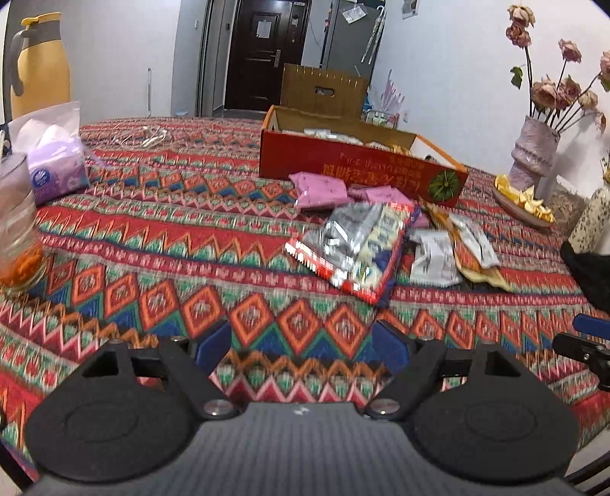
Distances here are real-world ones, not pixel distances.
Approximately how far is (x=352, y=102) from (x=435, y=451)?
133.8 centimetres

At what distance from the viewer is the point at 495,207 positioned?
48.6 cm

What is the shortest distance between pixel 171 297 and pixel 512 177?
2.859ft

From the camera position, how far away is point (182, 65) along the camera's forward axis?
2.236 meters

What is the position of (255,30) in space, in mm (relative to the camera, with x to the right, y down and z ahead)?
(-749, -3540, 3438)

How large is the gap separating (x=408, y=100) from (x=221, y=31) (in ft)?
10.379

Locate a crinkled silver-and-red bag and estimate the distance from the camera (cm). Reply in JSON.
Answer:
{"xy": [355, 243], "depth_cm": 23.6}

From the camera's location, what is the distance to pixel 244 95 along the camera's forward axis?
4.105 m

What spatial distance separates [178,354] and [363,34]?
3.233 meters

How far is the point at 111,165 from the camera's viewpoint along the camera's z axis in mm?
365

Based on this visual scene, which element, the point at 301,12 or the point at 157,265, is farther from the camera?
the point at 301,12

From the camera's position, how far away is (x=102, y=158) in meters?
0.386

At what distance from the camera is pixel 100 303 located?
175 mm

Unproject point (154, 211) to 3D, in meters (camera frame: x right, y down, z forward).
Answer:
(-0.163, -0.047, 0.281)

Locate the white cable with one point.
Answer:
[145,137]

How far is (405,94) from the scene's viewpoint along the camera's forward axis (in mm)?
1759

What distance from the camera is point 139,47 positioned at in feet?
5.981

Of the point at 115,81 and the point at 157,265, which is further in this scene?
the point at 115,81

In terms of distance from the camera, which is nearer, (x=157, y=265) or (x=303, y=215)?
(x=157, y=265)
